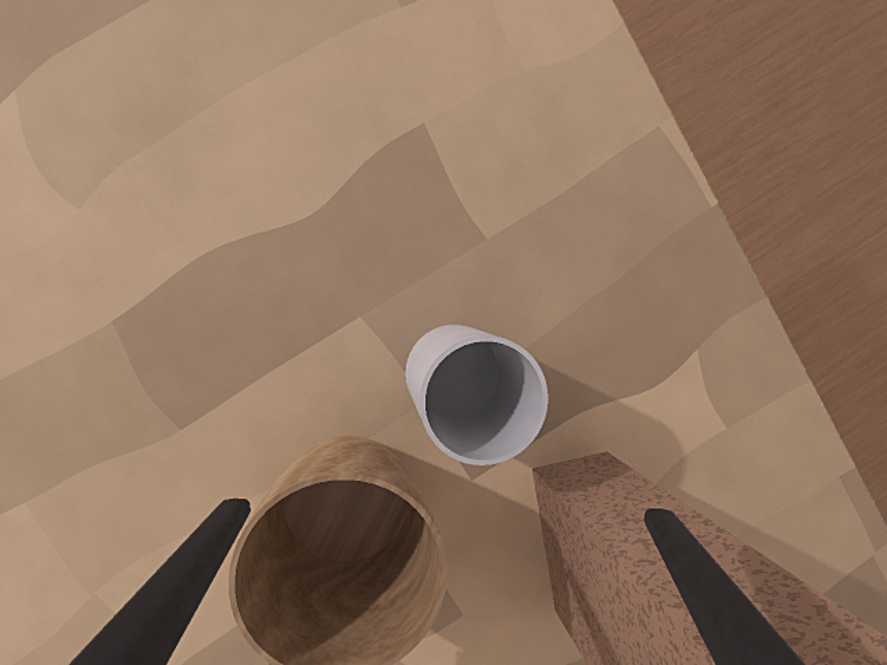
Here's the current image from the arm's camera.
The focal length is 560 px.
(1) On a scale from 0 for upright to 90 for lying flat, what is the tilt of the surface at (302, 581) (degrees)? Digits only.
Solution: 6
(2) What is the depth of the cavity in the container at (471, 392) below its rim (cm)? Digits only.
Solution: 6.9
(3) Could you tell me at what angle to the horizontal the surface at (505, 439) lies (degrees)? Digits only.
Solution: 90
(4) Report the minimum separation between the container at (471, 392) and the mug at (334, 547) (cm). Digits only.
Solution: 1.8
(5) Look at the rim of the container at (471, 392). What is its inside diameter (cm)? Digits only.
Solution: 4.3
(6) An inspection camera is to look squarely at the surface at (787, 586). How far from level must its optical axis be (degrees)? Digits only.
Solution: 0
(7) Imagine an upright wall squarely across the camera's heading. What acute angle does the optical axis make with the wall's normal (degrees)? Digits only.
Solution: 81
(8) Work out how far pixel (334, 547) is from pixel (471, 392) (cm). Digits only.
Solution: 9.7
